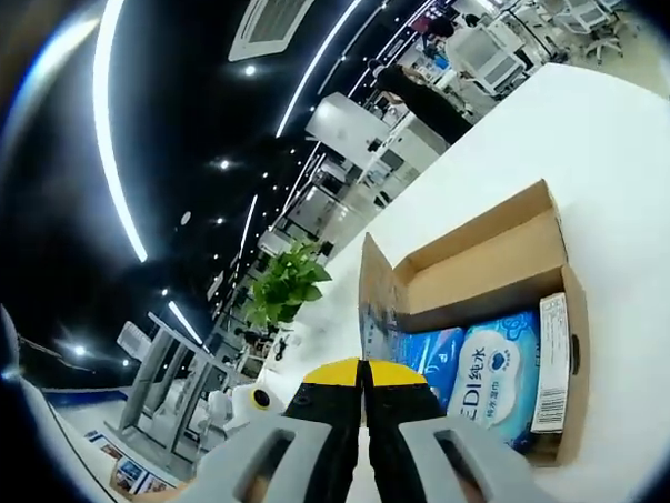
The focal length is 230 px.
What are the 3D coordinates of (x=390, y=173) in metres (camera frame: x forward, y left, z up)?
(4.695, -1.161, 1.667)

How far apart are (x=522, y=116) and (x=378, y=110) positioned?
19.011 feet

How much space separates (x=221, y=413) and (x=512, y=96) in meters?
1.027

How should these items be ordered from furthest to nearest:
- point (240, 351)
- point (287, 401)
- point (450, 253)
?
point (240, 351) → point (287, 401) → point (450, 253)

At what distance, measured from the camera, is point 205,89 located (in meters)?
1.813

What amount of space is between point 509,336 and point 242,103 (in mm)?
3510

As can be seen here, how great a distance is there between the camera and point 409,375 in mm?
84

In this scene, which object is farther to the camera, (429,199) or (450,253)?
(429,199)

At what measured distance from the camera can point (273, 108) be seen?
3276mm

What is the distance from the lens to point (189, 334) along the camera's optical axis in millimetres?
4390

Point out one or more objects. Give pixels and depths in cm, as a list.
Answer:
- box [489,269]: 24.9 cm
- pouch [493,374]: 15.1 cm
- potted plant [283,285]: 76.7 cm

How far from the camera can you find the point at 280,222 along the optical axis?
5.325 m

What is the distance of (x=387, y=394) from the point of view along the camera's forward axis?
0.234 feet

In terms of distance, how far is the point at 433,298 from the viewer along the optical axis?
310 millimetres

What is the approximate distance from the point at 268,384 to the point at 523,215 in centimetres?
139.1

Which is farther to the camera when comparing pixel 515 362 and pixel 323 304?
pixel 323 304

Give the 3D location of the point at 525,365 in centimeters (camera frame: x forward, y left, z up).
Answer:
(13.2, -16.0, -9.9)

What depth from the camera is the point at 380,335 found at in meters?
0.132
